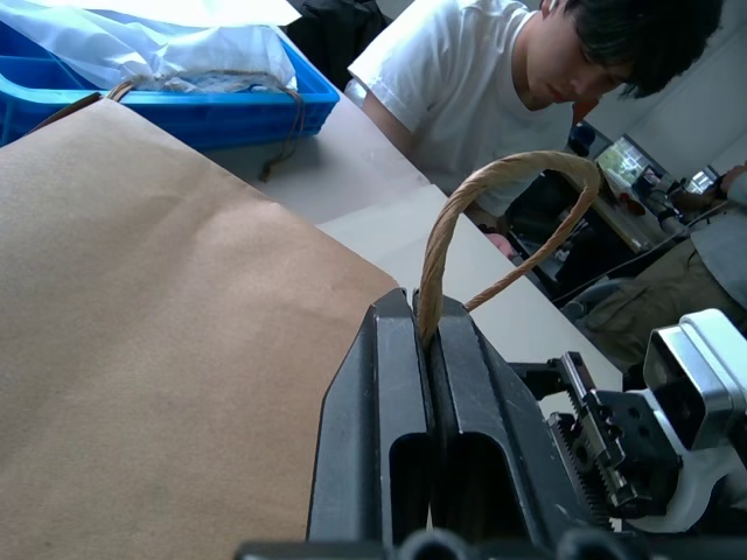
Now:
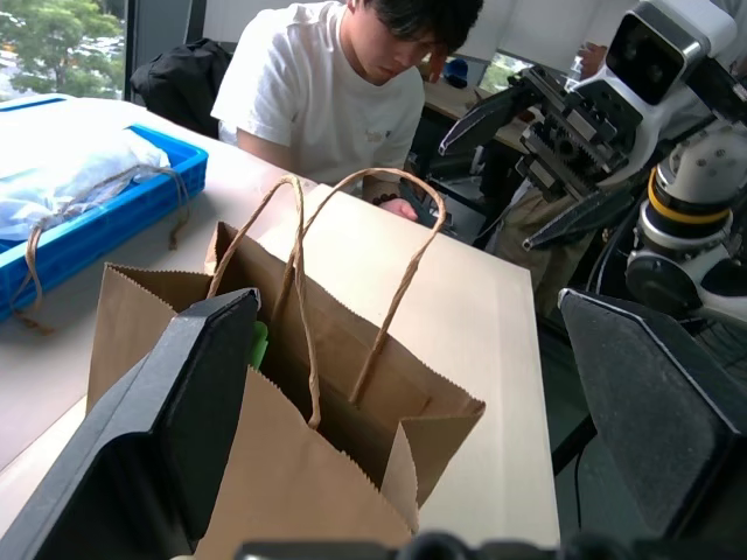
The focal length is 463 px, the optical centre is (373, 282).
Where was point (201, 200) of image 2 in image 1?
[309, 144]
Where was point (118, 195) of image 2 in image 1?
[232, 93]
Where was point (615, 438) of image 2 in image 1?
on the gripper
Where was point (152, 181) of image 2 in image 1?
[273, 96]
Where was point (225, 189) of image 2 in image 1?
[337, 146]
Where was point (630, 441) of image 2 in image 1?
on the gripper
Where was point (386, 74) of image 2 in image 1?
[552, 95]
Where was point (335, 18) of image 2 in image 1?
[519, 19]
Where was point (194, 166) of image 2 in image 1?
[321, 103]
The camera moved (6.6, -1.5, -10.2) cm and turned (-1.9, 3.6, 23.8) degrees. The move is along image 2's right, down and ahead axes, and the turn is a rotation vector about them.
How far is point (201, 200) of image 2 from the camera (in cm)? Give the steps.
In image 1: (309, 144)
Lens distortion: small
Without the rotation = (309, 144) rotated by (1.9, -3.6, -23.8) degrees = (224, 170)
Parallax in y = 170 - 200 = -30 px
Pixels from centre = 170 - 282 = -112 px
Depth = (focal length · move down - pixels from centre · move ahead) / parallax = (463 · (-1.5) - (-112) · (-10.2)) / (-30) = (-694.5 - 1142.4) / (-30) = -1836.9 / (-30) = 61.2 cm
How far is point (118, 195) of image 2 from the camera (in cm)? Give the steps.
In image 1: (232, 93)
Lens distortion: small
Without the rotation = (232, 93) rotated by (1.9, -3.6, -23.8) degrees = (128, 152)
Parallax in y = 152 - 195 = -43 px
Pixels from centre = 152 - 282 = -130 px
Depth = (focal length · move down - pixels from centre · move ahead) / parallax = (463 · (-1.5) - (-130) · (-10.2)) / (-43) = (-694.5 - 1326) / (-43) = -2020.5 / (-43) = 47.0 cm
